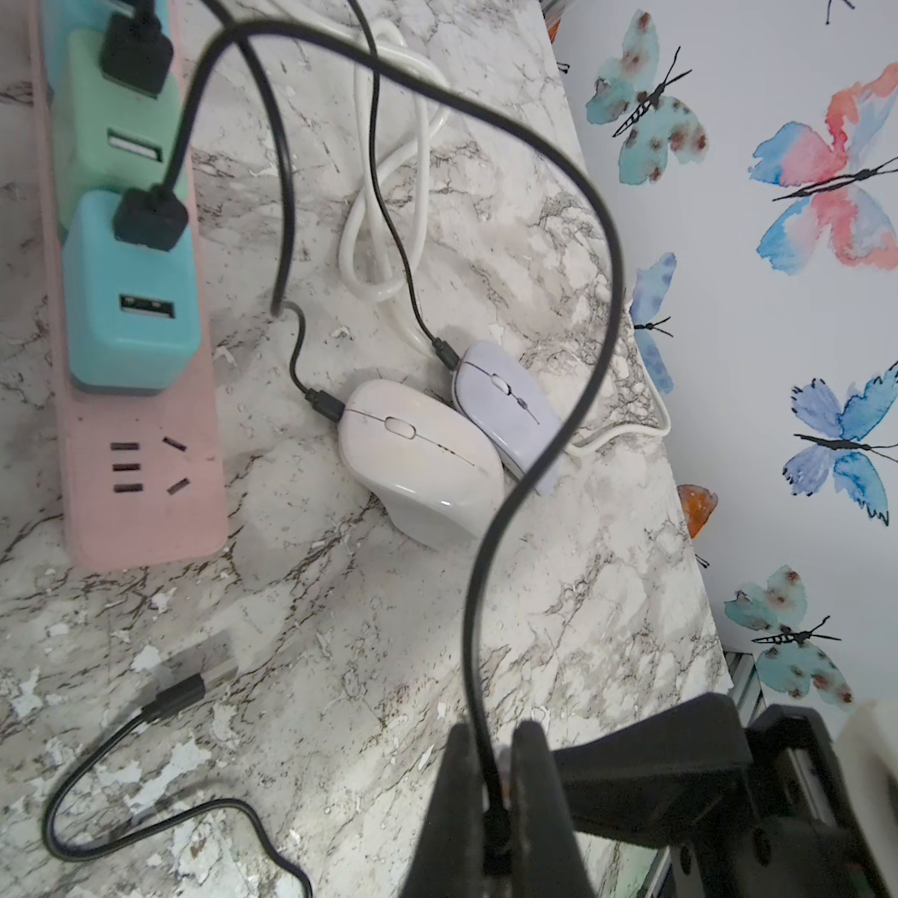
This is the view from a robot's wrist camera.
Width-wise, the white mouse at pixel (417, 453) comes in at 61 mm.
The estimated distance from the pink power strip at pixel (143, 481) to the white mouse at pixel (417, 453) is 119 mm.
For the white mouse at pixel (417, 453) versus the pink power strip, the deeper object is the white mouse.
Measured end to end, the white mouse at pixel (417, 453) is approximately 96 mm.
